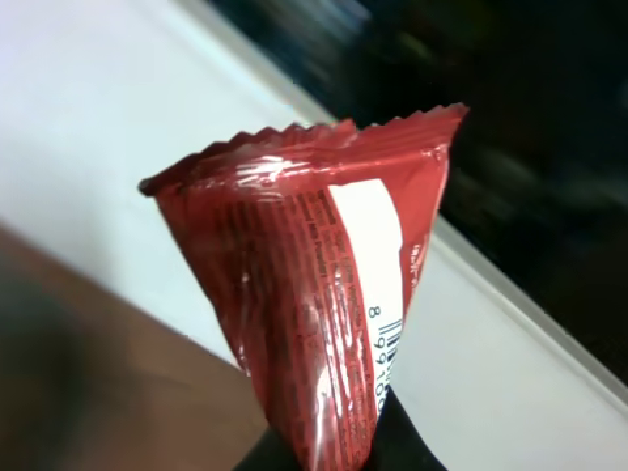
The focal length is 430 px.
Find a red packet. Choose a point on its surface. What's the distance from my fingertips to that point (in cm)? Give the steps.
Where the fingertips would meet: at (333, 386), depth ≈ 9.5 cm
Red packet: at (296, 262), depth ≈ 6.2 cm
Ahead = object depth - fingertip depth = 6.2 - 9.5 = -3.3 cm
Right of the fingertips ≈ -0.5 cm
Down from the fingertips ≈ -3.0 cm
Straight-line distance = sqrt(ahead^2 + right^2 + down^2) = sqrt((-3.3)^2 + (-0.5)^2 + (-3.0)^2) = 4.5 cm
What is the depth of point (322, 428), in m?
0.060
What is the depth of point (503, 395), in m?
0.699
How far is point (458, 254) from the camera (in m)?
0.572
